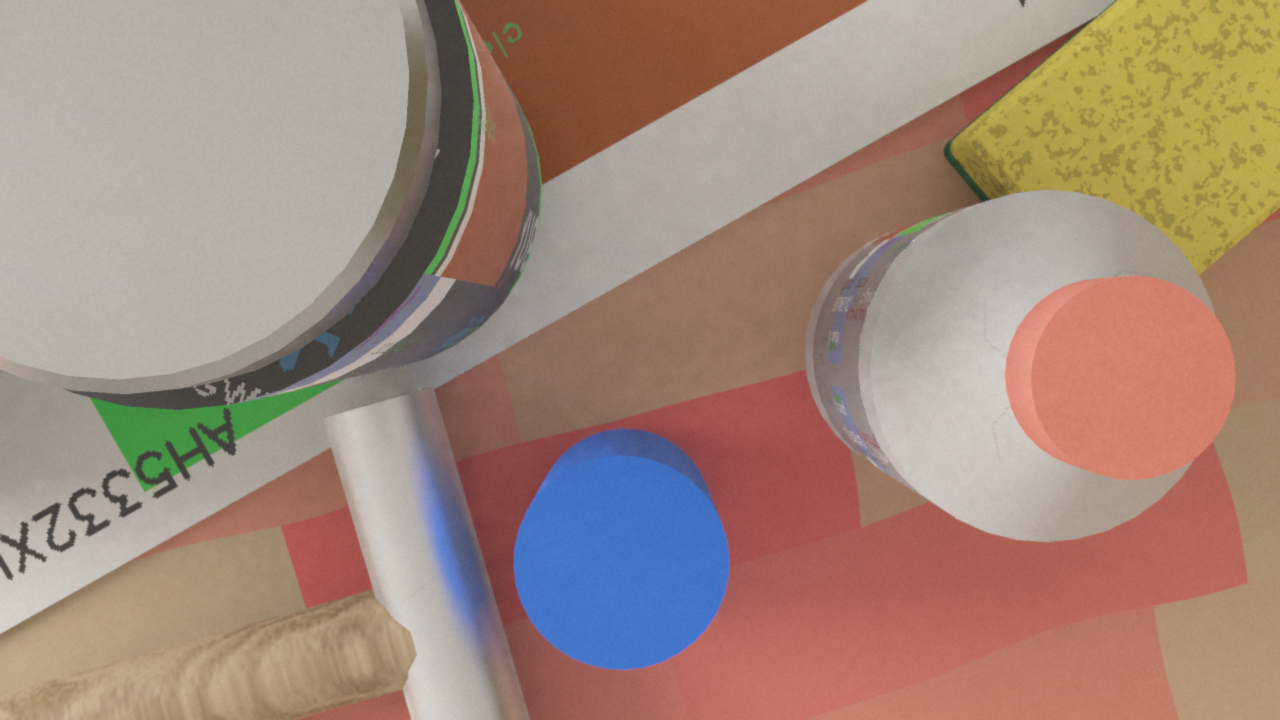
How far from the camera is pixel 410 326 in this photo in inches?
7.97

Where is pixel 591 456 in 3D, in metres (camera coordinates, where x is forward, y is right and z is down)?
(0.259, -0.010, 0.020)

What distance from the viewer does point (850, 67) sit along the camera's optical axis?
1.001 ft

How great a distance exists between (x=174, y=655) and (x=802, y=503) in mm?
154

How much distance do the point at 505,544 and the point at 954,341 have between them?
0.472 feet

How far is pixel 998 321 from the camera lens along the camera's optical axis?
20.1 cm

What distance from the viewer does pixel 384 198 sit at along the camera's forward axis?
157 mm

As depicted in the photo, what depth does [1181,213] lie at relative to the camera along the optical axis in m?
0.283

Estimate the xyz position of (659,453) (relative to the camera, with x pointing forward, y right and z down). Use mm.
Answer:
(269, 4, 20)

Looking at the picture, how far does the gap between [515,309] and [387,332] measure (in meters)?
0.120

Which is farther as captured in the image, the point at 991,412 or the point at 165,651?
the point at 165,651

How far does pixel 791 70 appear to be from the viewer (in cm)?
30.5

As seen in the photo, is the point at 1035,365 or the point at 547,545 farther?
the point at 547,545

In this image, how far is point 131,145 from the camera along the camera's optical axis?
157mm

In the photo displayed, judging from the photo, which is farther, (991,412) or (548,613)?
(548,613)

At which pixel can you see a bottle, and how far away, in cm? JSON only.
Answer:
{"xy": [1024, 363], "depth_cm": 18.6}

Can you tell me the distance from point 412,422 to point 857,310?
10.6 centimetres

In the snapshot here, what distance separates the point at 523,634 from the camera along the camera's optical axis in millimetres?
312
